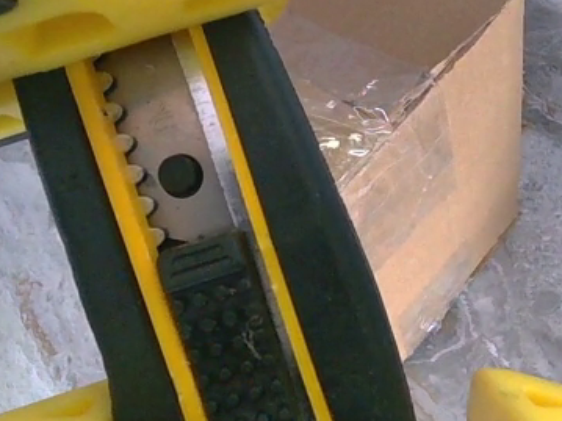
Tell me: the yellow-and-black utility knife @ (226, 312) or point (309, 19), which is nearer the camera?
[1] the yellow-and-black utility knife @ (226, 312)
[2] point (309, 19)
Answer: [1] the yellow-and-black utility knife @ (226, 312)
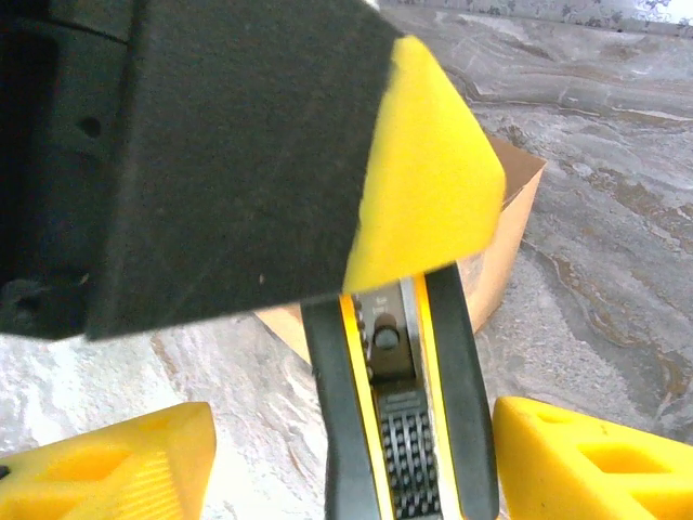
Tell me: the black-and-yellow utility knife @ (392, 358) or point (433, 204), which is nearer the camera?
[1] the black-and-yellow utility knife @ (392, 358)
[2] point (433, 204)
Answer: [2] point (433, 204)
